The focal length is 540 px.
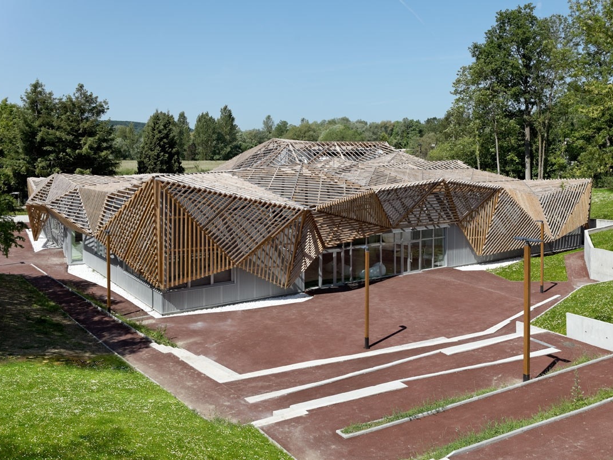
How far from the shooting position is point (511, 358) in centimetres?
1998

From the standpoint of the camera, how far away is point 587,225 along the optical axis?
1682 inches

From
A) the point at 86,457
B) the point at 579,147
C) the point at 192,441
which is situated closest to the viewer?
the point at 86,457

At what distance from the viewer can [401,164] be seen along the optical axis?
40932 millimetres

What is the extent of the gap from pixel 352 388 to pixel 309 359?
378 centimetres

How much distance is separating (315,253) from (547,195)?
68.9 feet

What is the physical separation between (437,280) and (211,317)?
14.8 m

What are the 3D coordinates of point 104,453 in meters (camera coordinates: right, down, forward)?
(-3.79, 4.20, 10.34)

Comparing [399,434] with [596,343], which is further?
[596,343]

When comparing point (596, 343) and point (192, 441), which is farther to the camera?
point (596, 343)

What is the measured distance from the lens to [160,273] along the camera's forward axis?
26.0 meters

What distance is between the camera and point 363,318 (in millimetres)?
26528

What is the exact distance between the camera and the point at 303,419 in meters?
14.9

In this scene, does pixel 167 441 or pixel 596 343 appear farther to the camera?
pixel 596 343

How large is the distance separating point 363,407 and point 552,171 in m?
61.8

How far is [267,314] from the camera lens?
1070 inches

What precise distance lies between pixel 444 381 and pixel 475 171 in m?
28.8

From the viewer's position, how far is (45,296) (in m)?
29.6

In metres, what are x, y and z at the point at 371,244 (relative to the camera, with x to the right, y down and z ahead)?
(4.15, 0.93, 34.66)

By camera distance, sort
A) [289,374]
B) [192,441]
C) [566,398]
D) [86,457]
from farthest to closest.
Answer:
[289,374] → [566,398] → [192,441] → [86,457]

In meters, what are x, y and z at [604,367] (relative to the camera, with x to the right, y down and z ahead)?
(9.39, 4.32, 16.81)

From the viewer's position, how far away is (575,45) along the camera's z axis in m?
58.5

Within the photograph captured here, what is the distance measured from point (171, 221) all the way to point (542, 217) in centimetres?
2741
